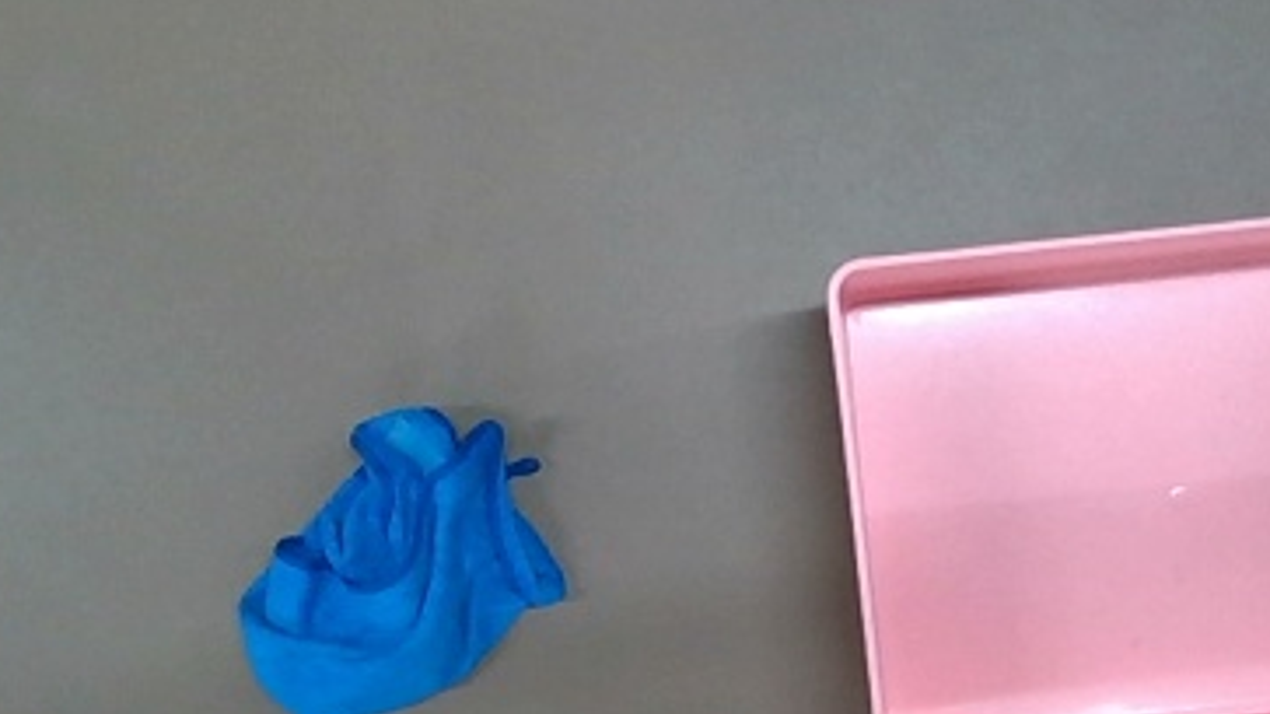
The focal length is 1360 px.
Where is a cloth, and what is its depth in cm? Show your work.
Pixel: (393, 575)
Opposite edges: (259, 677), (529, 455)
Apparent size = √((529 - 259)² + (677 - 455)²) = 350 px
True size ≈ 16.1 cm
Depth = focal length × true size / apparent size = 1360 × 16.1 / 350 = 62.6 cm
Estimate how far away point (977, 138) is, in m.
0.625
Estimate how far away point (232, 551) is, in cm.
64.4
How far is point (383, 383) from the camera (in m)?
0.637
